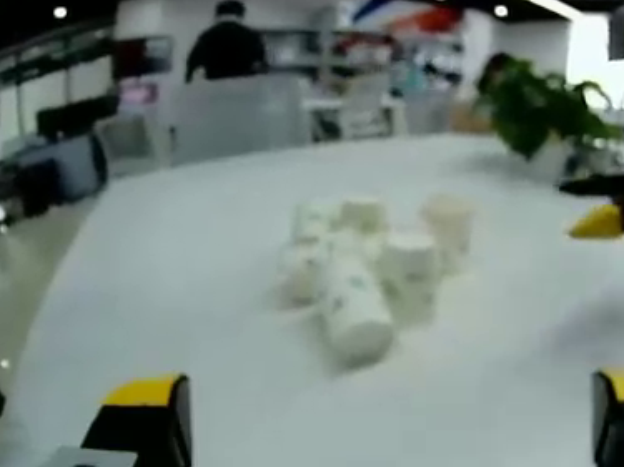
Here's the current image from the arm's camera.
Q: how far away is the spot at pixel (x=258, y=57) from the camera in this shot
1) 176.1 in
2) 85.5 in
A: 2)
Q: What depth does the camera see the potted plant @ (x=538, y=110) at?
1) 25.5 in
2) 48.6 in
A: 1)
Q: Is the long white table @ (x=213, y=368) out past 16 in from the camera?
1) No
2) Yes
A: 1)
